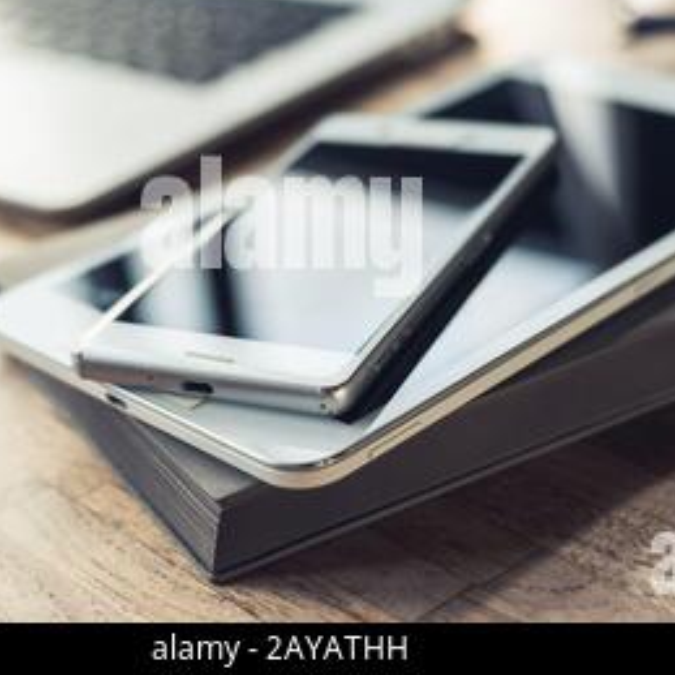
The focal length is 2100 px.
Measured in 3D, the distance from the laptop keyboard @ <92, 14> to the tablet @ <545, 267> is 13.0 inches.
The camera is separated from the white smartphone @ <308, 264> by 23.4 inches.
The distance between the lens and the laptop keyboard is 33.8 inches.
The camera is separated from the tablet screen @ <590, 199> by 24.4 inches.
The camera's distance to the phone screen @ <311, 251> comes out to 23.7 inches.
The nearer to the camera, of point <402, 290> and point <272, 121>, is point <402, 290>.
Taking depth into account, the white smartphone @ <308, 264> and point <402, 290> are 1.5 inches apart.
